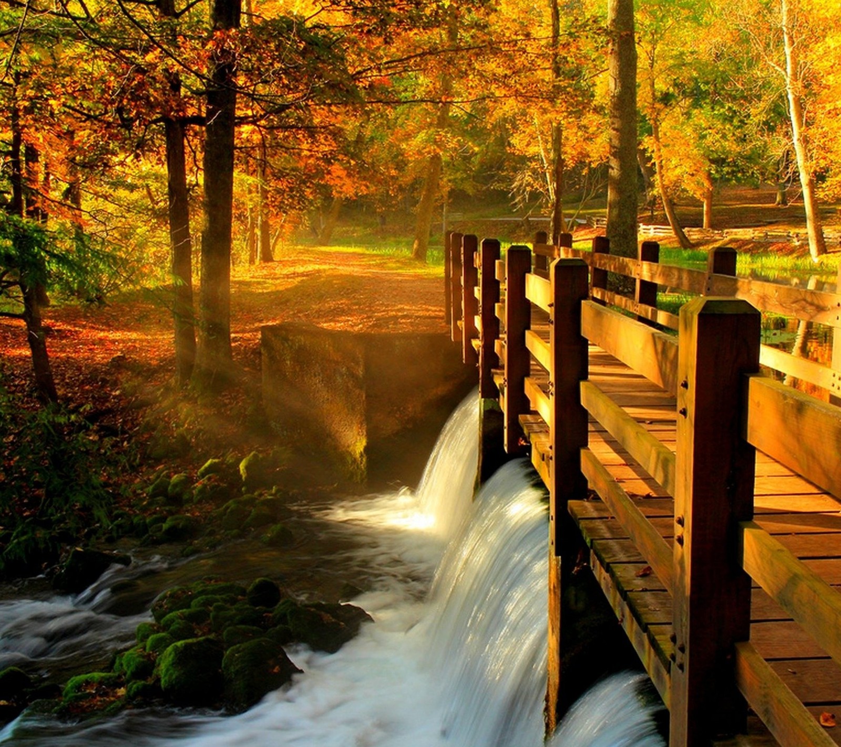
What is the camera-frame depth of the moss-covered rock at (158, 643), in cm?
831.2
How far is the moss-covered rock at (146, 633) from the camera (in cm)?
882.8
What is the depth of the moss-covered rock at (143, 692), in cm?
763.7
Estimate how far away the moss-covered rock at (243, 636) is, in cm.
827.3
